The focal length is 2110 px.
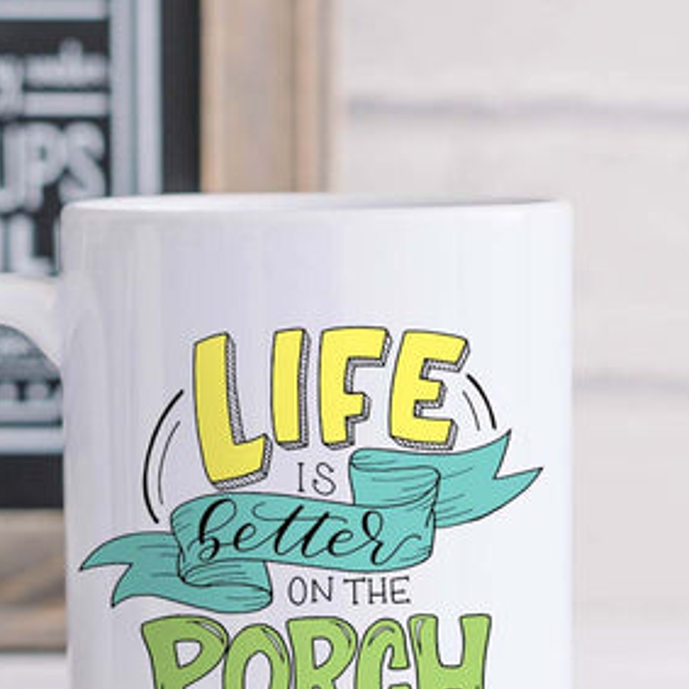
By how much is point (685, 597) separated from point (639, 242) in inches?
5.9

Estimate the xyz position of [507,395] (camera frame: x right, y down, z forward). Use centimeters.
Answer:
(4, 1, 50)

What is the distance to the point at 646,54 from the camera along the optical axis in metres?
0.87

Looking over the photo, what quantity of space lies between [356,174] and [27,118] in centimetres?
14

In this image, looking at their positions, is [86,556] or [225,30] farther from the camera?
[225,30]

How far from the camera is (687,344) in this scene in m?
0.88

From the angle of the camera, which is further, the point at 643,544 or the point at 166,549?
the point at 643,544

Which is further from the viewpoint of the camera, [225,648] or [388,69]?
[388,69]

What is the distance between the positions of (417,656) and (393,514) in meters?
0.03

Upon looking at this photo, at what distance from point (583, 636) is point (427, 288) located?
0.39m

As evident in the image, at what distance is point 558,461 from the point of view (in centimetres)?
52

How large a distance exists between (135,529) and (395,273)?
0.09m

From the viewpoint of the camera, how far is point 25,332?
53 centimetres

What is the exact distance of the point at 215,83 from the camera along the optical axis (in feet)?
2.59

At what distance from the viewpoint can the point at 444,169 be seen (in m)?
0.87

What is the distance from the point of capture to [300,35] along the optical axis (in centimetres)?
79

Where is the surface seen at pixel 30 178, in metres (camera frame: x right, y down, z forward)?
(-0.12, -0.06, 0.81)

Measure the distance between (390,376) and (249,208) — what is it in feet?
0.19

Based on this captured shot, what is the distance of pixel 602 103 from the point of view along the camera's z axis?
87cm

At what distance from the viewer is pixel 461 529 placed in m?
0.49

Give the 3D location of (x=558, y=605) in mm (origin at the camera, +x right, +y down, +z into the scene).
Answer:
(53, 64, 519)
